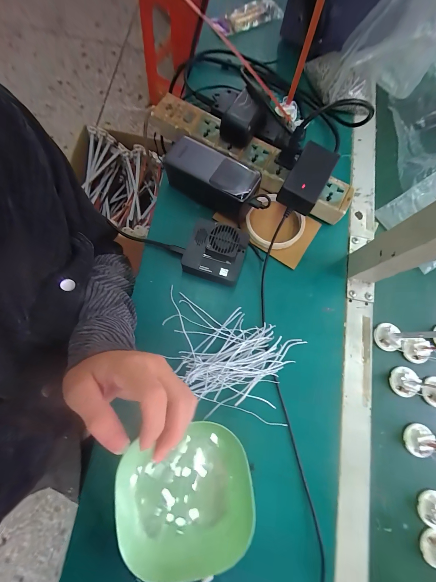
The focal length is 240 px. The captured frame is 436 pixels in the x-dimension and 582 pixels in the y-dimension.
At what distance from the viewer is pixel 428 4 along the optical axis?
1.062ft

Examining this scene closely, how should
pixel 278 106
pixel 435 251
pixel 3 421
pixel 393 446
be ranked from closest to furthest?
pixel 3 421 < pixel 435 251 < pixel 393 446 < pixel 278 106

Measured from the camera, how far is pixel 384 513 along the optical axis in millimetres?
293

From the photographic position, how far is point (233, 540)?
0.253m

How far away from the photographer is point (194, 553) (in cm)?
25.0

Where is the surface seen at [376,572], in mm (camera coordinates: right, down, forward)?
(185, 328, 276)

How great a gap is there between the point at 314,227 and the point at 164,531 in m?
0.425

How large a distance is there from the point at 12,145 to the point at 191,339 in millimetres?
256

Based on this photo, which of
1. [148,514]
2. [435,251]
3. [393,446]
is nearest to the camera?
[435,251]

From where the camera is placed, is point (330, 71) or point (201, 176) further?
point (330, 71)

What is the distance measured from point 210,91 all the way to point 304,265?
327 millimetres

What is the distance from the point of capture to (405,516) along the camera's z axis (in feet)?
0.966

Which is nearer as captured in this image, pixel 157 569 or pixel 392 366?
pixel 157 569

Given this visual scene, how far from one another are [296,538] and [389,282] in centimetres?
59.4

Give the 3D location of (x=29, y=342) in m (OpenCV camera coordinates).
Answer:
(-0.192, 0.052, 0.241)

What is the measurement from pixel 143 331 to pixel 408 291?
650mm

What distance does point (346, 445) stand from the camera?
0.981 feet

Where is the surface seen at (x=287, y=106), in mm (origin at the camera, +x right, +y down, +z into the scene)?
(117, -311, 400)

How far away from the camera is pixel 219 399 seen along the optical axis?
299mm

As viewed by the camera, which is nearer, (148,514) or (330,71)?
(148,514)

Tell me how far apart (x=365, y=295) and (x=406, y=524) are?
0.942ft

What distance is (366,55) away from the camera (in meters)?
0.355

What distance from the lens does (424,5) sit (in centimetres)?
32.6
